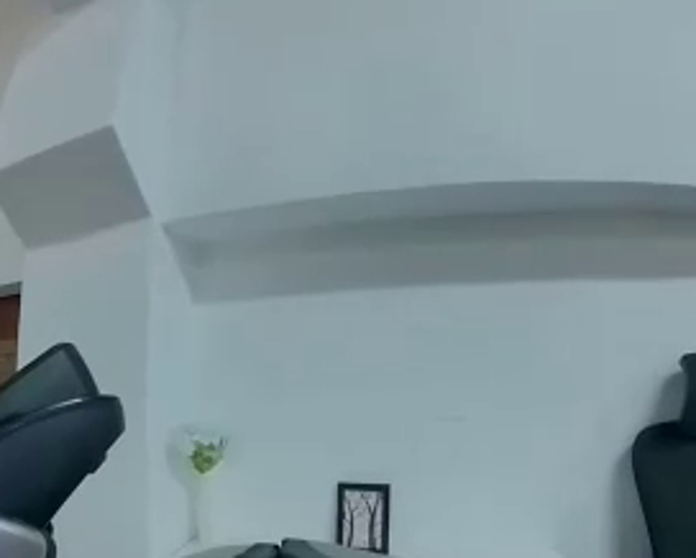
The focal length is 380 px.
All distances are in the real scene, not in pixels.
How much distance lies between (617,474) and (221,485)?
85.9cm

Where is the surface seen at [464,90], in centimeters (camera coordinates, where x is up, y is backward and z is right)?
(39.2, -78.6, 24.4)

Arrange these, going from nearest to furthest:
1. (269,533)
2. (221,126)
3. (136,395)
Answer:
1. (136,395)
2. (269,533)
3. (221,126)

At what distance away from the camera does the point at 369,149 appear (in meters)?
0.767

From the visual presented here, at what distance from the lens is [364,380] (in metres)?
0.805

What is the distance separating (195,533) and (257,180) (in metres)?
0.762

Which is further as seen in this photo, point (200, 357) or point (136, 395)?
point (200, 357)

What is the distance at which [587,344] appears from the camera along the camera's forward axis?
2.561 ft

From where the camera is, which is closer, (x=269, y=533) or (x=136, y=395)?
(x=136, y=395)

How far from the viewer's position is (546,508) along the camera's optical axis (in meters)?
0.688

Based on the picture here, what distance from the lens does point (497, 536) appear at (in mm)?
679

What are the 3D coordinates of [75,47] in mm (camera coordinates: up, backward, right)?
(587, -743, -617)

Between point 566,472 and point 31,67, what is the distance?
1576mm

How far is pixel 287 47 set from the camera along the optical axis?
0.868 meters

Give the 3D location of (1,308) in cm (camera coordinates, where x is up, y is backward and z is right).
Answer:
(-5.1, -96.3, -112.0)

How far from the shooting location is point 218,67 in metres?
0.878

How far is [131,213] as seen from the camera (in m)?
0.752

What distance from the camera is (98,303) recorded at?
717mm

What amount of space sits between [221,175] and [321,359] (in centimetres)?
45.1

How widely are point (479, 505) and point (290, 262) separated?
676 mm

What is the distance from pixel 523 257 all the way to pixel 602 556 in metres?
0.676

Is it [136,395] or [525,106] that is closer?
[136,395]

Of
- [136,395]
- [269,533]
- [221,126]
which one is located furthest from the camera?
[221,126]
